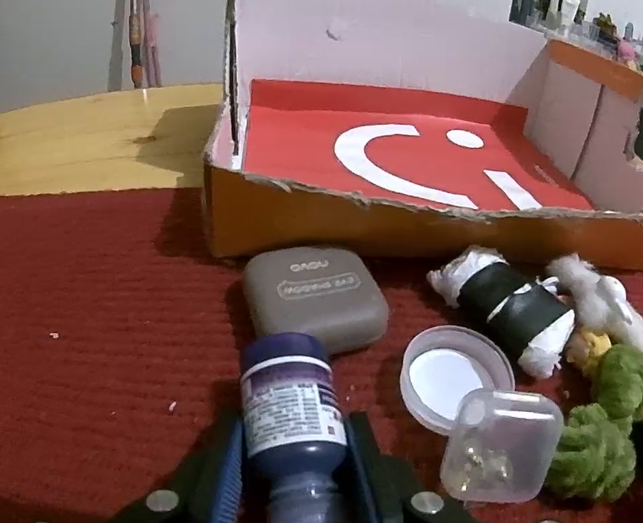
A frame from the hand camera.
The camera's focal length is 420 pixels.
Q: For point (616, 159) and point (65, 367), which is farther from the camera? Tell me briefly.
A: Of the two, point (616, 159) and point (65, 367), the farther is point (616, 159).
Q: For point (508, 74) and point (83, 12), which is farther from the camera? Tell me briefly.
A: Of the two, point (508, 74) and point (83, 12), the farther is point (83, 12).
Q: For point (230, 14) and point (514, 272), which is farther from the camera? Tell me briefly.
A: Of the two, point (230, 14) and point (514, 272), the farther is point (230, 14).
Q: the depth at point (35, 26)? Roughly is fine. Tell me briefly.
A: Looking through the camera, point (35, 26) is about 0.97 metres away.
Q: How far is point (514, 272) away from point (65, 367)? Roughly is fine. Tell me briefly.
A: The distance of point (514, 272) from point (65, 367) is about 0.18 metres.
